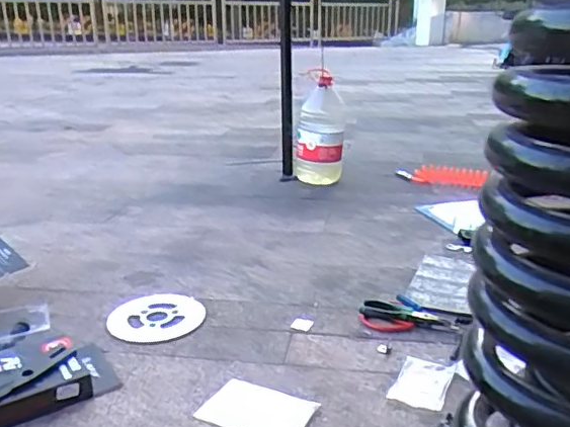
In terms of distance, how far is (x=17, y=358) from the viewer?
2.812 feet

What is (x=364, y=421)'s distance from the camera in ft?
2.599

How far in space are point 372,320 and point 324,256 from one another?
0.291 meters

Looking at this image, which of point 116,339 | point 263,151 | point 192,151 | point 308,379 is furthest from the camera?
point 192,151

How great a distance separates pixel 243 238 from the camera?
139.1 centimetres

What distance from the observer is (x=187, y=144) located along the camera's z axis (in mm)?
2408

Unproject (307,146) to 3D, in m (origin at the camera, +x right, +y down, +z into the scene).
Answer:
(0.065, -0.195, 1.695)

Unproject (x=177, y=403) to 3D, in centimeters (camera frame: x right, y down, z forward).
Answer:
(-15.1, 26.8, 83.4)

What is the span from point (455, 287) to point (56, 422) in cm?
73.5

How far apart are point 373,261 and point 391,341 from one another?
1.031 feet

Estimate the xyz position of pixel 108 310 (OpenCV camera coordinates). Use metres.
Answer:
(-0.320, 0.176, 1.079)

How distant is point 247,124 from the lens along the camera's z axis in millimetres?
2485

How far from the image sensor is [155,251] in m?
1.322

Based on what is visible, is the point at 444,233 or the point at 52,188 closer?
the point at 444,233

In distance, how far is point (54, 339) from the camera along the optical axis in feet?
2.983

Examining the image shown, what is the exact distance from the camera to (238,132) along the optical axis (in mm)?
2394

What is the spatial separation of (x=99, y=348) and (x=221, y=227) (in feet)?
1.813

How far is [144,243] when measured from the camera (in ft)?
4.476

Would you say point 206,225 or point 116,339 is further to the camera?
point 206,225

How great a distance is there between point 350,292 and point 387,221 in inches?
16.10

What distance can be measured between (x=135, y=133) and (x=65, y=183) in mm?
789

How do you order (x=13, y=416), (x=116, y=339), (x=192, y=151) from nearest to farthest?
(x=13, y=416)
(x=116, y=339)
(x=192, y=151)
